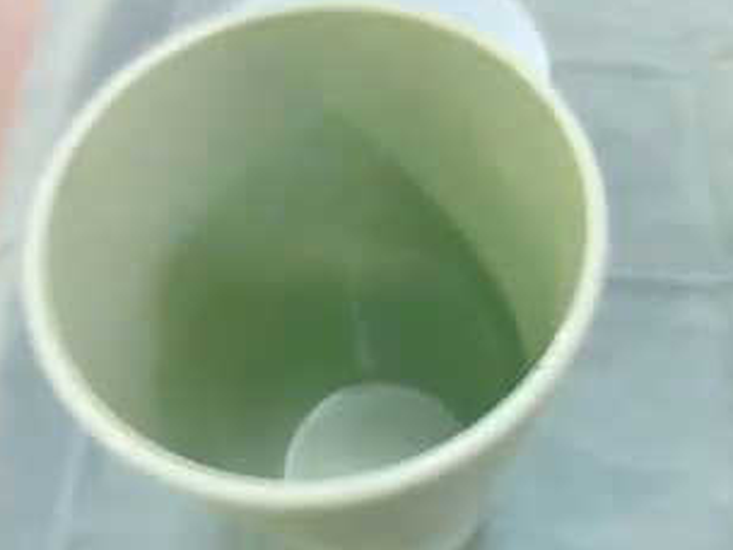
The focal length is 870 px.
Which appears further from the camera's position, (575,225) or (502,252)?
(502,252)

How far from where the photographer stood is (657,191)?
309 mm

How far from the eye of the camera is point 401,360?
267 millimetres

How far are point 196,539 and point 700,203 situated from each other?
0.692 feet

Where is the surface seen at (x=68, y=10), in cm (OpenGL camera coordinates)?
(-14.1, 12.6, -38.8)

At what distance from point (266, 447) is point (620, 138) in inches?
6.90

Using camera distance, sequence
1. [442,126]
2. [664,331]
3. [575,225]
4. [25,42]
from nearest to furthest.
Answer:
[575,225]
[442,126]
[664,331]
[25,42]

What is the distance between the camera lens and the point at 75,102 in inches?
12.72

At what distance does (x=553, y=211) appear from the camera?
0.469ft

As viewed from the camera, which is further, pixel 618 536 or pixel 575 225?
pixel 618 536

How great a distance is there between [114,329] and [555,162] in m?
0.084

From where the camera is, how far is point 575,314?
0.115 metres

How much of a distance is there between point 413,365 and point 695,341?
0.322 ft

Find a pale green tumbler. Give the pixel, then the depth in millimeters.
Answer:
(317, 261), 210 millimeters

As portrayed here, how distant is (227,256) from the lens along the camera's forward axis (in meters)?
0.188

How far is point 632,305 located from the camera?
28.9 centimetres

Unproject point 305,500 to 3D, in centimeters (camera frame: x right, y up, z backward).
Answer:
(-0.8, -2.8, -10.8)

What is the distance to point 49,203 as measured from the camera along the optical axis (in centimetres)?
13.4
